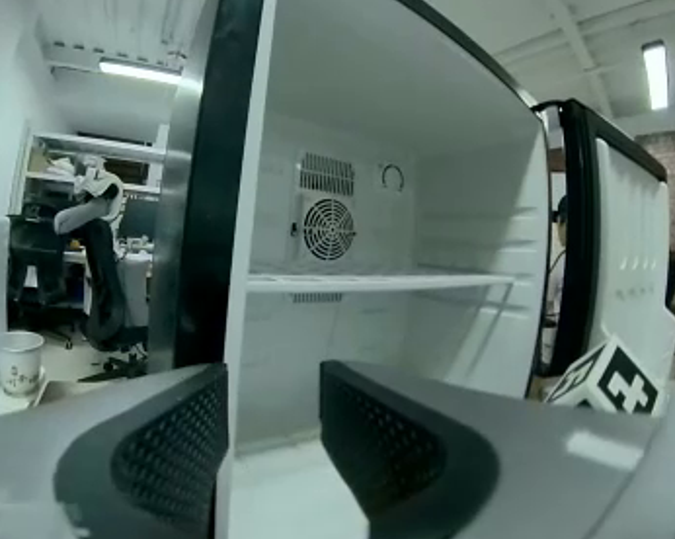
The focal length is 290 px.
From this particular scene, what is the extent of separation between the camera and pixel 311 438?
13.75 inches

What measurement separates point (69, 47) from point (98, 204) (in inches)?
109.72

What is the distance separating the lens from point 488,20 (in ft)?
6.072

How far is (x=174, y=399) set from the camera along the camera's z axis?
0.243 ft

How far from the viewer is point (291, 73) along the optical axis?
9.24 inches

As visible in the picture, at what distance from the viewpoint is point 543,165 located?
0.330 m

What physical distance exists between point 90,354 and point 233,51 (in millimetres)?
2659

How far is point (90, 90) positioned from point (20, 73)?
3.799 feet

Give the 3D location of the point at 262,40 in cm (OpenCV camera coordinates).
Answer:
(-3.1, -10.7, 10.8)

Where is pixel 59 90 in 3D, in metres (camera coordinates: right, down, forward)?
(-3.368, -2.116, 2.160)

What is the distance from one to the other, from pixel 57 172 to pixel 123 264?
2.168 metres

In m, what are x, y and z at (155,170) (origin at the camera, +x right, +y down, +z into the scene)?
(-2.136, -1.126, 2.892)

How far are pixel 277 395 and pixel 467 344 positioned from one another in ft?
0.875

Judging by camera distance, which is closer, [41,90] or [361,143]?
[361,143]

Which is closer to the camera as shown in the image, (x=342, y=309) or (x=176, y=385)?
(x=176, y=385)

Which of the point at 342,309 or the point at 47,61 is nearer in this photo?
the point at 342,309

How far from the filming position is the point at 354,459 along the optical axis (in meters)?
0.093

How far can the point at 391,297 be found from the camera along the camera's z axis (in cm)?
48.6

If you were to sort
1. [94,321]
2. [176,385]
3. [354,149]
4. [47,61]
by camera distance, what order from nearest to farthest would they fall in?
[176,385] → [354,149] → [94,321] → [47,61]

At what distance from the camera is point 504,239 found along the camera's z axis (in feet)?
1.234

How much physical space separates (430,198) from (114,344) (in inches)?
65.00

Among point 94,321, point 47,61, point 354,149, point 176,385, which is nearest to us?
point 176,385

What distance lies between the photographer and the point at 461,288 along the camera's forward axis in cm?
42.8
